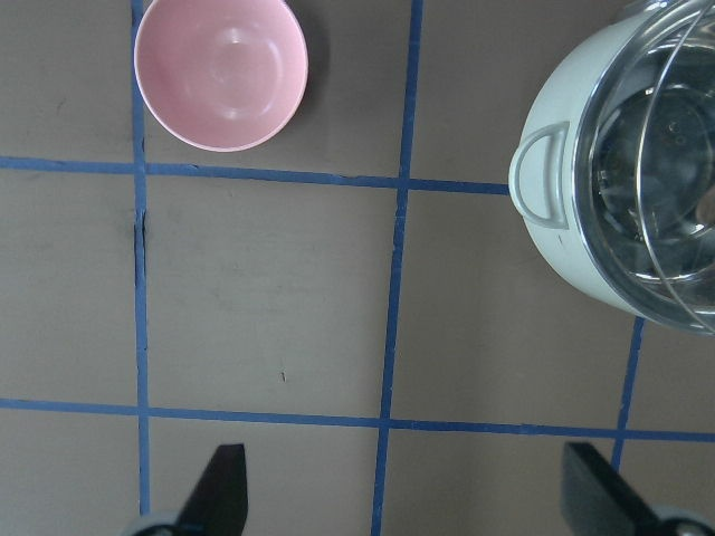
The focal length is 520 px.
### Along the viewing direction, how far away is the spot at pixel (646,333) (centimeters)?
Roughly 50.4 cm.

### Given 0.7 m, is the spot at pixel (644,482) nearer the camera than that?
Yep.

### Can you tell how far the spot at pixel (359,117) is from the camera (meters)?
Roughly 0.464 m.

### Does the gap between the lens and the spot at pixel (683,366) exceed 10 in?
Yep.

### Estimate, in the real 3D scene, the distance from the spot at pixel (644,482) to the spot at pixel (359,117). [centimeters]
Roughly 47.0 cm.

